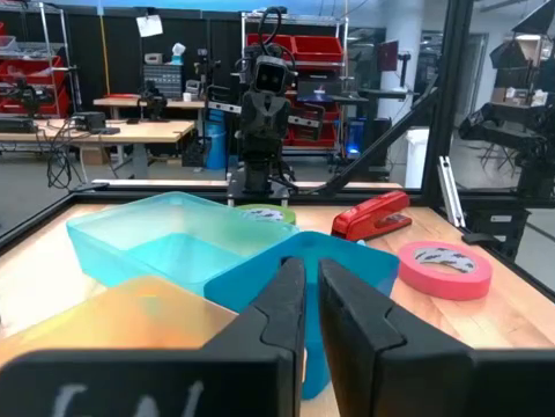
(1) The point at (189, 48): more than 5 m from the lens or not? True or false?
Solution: False
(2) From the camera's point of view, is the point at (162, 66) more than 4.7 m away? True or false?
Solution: False
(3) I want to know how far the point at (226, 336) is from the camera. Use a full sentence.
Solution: In camera coordinates, the point at (226, 336) has a depth of 0.06 m.
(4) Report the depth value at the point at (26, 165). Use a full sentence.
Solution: Seen from the camera, the point at (26, 165) lies at a depth of 4.08 m.
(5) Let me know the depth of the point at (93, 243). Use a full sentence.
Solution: The camera sees the point at (93, 243) at a depth of 0.44 m.
